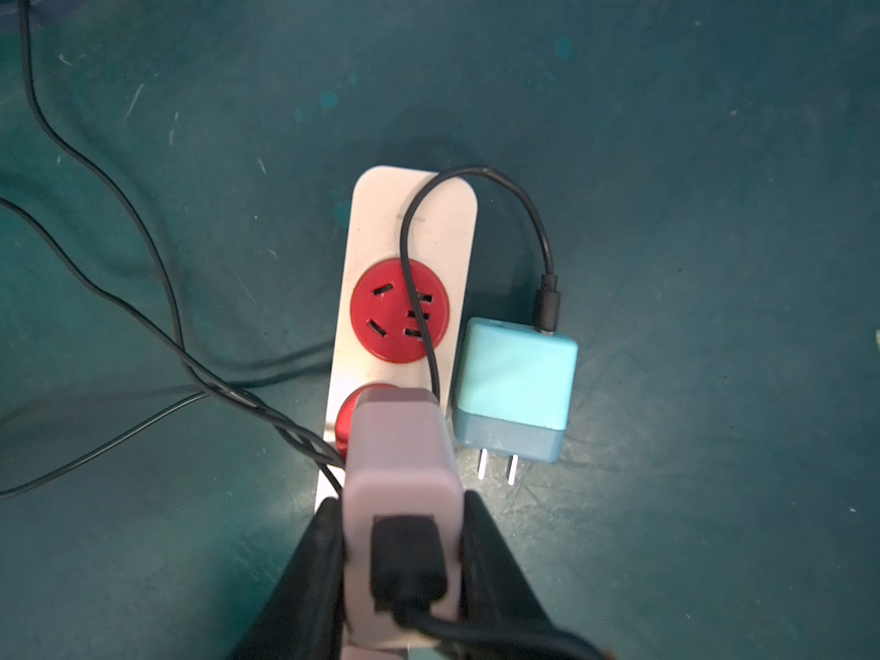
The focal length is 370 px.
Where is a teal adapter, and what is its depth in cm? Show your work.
Position in the image: (518, 363)
Edge pixels: (503, 453), (524, 325)
Size in pixels = sqrt((524 - 503)**2 + (453 - 325)**2) = 130 px
Real size ~ 4.8 cm
Distance = focal length * real size / size in pixels = 370 * 4.8 / 130 = 13.7 cm
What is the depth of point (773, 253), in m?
0.15
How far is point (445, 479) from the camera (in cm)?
7.5
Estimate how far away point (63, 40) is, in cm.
17.2
